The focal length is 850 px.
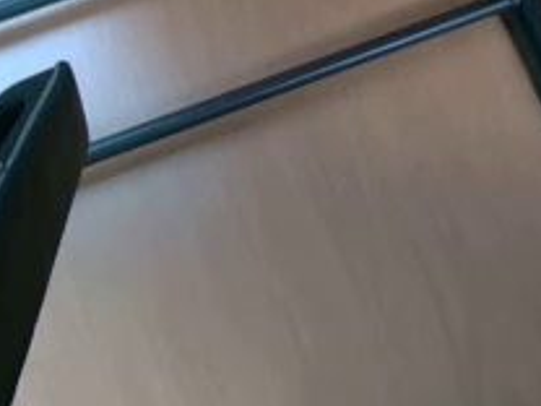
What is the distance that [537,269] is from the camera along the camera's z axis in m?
0.769

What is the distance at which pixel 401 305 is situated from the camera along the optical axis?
76.9cm

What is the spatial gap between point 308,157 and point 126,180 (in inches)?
6.67

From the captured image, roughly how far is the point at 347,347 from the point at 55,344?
0.835 feet

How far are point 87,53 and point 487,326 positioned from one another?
45.3 cm

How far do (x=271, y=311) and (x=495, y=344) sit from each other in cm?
20.2

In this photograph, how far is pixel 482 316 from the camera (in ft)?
2.506

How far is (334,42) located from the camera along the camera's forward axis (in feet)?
2.682

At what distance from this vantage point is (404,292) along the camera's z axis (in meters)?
0.771

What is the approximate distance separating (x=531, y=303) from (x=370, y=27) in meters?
0.302

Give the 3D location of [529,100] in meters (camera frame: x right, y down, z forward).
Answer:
(0.250, -0.100, 0.799)

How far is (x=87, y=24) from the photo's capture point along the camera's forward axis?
2.722ft

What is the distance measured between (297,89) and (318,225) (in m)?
0.132

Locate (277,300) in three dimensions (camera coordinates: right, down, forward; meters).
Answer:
(0.007, 0.085, 0.774)

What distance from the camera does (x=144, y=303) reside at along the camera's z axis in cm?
77.8

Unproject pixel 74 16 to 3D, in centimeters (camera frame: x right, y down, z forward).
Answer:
(-19.0, -18.3, 83.2)

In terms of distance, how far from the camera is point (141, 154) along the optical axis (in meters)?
0.804

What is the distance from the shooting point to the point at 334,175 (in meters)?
0.794
